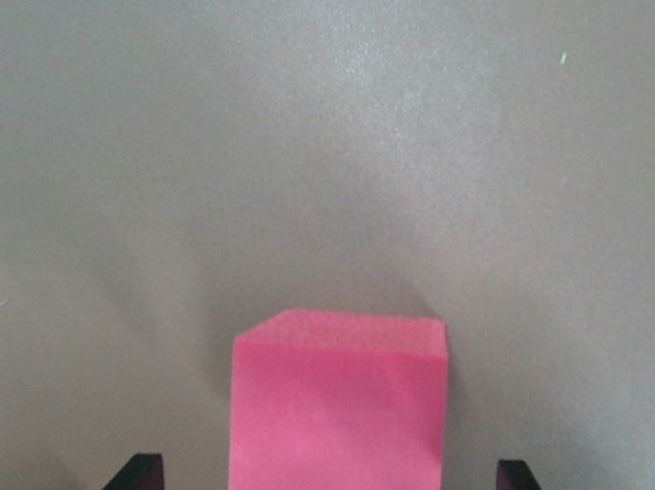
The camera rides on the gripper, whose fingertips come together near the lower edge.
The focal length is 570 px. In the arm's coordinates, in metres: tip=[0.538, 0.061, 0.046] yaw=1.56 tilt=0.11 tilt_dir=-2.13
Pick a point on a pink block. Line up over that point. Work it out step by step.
Pink block: pixel (337, 391)
Going straight down, the gripper lands at: (330, 488)
Error right in the picture ≈ 0.004 m
Error up in the picture ≈ 0.031 m
Picture right, in the arm's axes = (cos(yaw), sin(yaw)) = (cos(1.56), sin(1.56)) = (0.011, 1.000)
Picture up, in the arm's axes = (-sin(yaw), cos(yaw)) = (-1.000, 0.011)
Move = error right * picture right + error up * picture up = 0.004 * (0.011, 1.000) + 0.031 * (-1.000, 0.011) = (-0.031, 0.004) m
New position = tip + move = (0.538, 0.061) + (-0.031, 0.004) = (0.507, 0.065) m
Length of the move = sqrt((-0.031)^2 + 0.004^2) = 0.031 m
Lined up before moving (within 0.02 m)? 0.031 >= 0.02, so no
